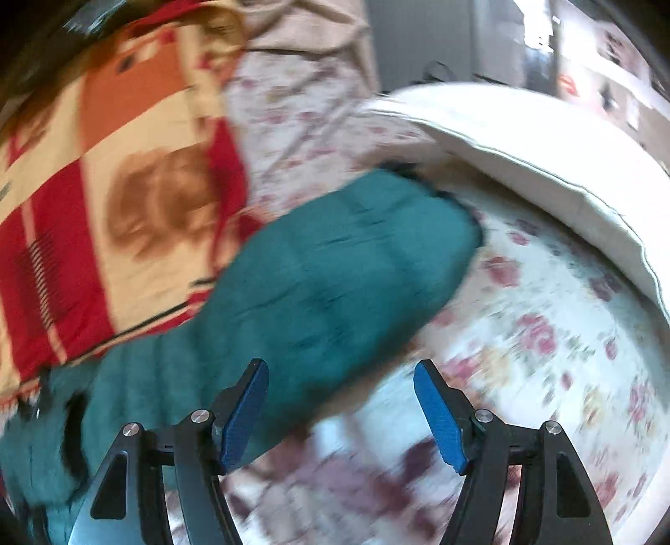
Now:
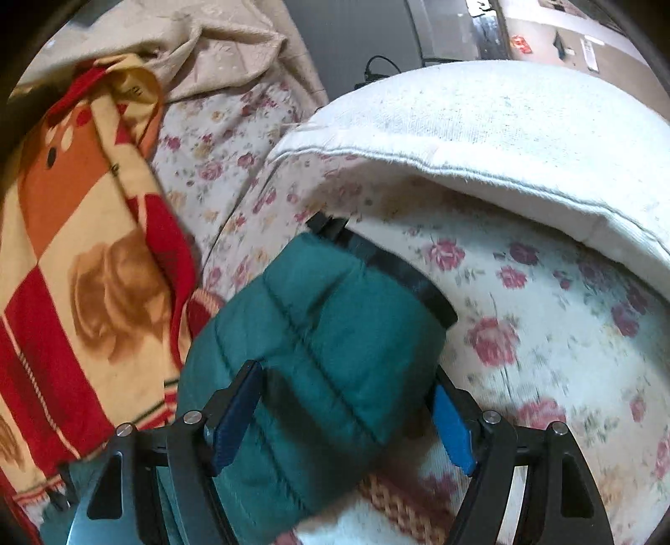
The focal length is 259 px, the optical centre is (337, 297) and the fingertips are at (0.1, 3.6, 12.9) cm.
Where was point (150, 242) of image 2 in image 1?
[213, 156]
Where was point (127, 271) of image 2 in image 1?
[184, 176]
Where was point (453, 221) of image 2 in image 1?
[476, 197]
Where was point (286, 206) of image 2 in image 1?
[341, 159]
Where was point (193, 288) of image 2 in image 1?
[242, 206]
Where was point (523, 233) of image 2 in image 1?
[529, 217]
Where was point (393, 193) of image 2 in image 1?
[433, 169]
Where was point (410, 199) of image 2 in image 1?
[444, 176]
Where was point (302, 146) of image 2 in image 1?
[385, 109]
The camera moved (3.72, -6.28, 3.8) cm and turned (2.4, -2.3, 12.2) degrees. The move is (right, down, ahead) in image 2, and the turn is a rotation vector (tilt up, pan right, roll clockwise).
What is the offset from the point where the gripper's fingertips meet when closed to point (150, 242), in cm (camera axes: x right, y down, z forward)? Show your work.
In image 1: (213, 156)
Lens distortion: too large to triangulate
Estimated depth ≈ 23.0 cm
Right of the camera ≈ -21.0 cm
Down from the camera ≈ -6.2 cm
Offset = (right, down, depth) − fingertips = (-21.0, -6.2, 23.0) − (0.1, 3.6, 12.9) = (-21.1, -9.8, 10.1) cm
Between the fingers? no
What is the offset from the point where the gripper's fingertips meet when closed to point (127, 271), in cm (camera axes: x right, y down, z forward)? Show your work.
In image 1: (184, 176)
Lens distortion: too large to triangulate
Estimated depth ≈ 21.9 cm
Right of the camera ≈ -23.6 cm
Down from the camera ≈ -2.9 cm
Offset = (right, down, depth) − fingertips = (-23.6, -2.9, 21.9) − (0.1, 3.6, 12.9) = (-23.7, -6.5, 9.0) cm
Between the fingers? no
